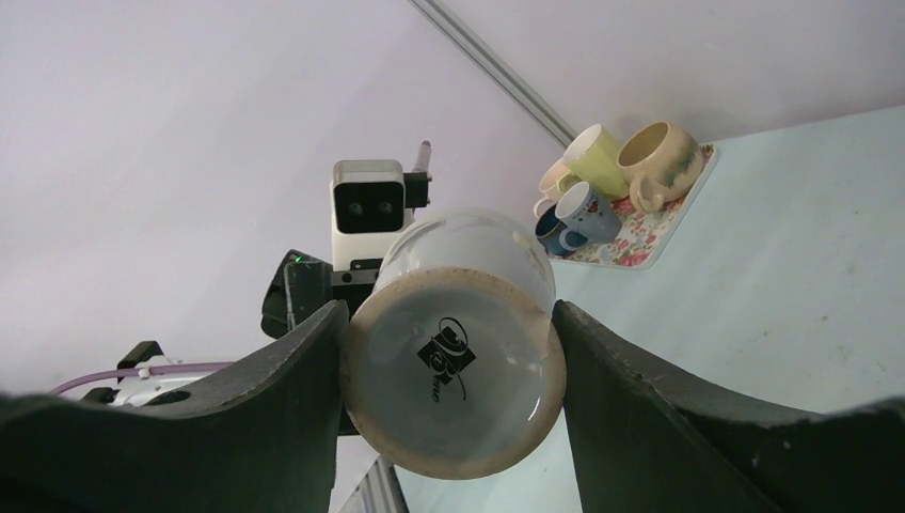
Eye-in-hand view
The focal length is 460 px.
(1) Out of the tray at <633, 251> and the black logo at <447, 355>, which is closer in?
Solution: Closer: the black logo
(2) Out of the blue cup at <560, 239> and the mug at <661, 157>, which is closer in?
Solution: Closer: the mug
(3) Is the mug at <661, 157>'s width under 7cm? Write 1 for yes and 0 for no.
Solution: 0
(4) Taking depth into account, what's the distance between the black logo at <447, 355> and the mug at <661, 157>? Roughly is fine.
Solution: Straight line: 56cm.
